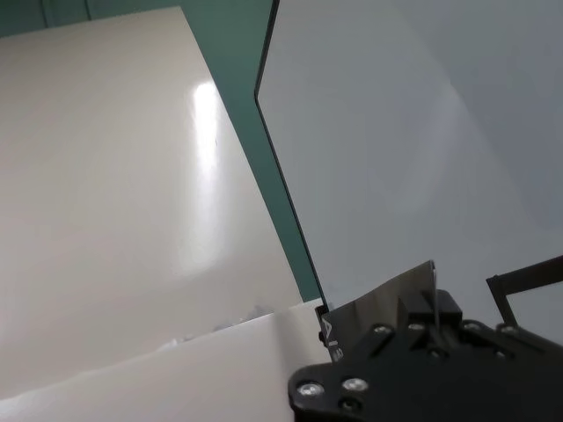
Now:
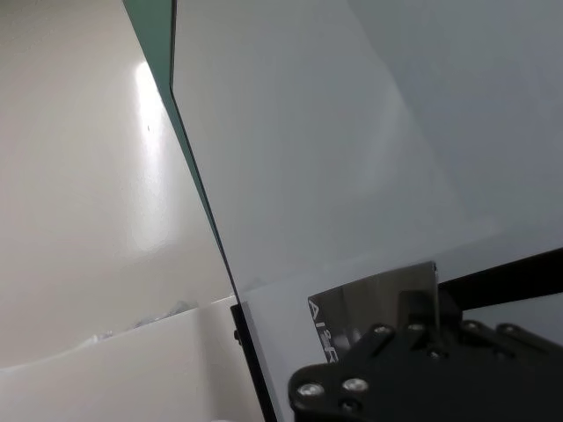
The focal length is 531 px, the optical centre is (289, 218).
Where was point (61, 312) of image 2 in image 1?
[138, 319]
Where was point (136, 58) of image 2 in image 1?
[201, 76]
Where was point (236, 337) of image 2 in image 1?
[320, 338]
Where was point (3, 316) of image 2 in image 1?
[84, 323]
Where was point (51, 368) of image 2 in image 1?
[135, 372]
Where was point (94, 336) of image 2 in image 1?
[173, 340]
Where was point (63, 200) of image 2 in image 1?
[137, 212]
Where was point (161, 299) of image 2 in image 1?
[233, 306]
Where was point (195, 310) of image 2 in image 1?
[273, 315]
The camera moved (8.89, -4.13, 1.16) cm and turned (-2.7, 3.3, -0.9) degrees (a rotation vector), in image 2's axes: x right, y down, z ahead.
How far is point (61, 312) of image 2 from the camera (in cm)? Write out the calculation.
In image 1: (138, 319)
Lens distortion: small
Without the rotation = (138, 319) rotated by (2.7, -3.3, 0.9) degrees = (104, 292)
Shift in x = 104 - 61 = 43 px
Pixels from centre = 104 - 289 = -185 px
Depth = (focal length * move right - pixels from centre * move ahead) / shift = (531 * 8.89 - (-185) * 1.16) / 43 = (4720.59 - (-214.6)) / 43 = 4935.19 / 43 = 114.8 cm
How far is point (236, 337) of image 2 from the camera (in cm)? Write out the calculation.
In image 1: (320, 338)
Lens distortion: small
Without the rotation = (320, 338) rotated by (2.7, -3.3, 0.9) degrees = (288, 312)
Shift in x = 288 - 236 = 52 px
Pixels from centre = 288 - 289 = -1 px
Depth = (focal length * move right - pixels from centre * move ahead) / shift = (531 * 8.89 - (-1) * 1.16) / 52 = (4720.59 - (-1.16)) / 52 = 4721.75 / 52 = 90.8 cm
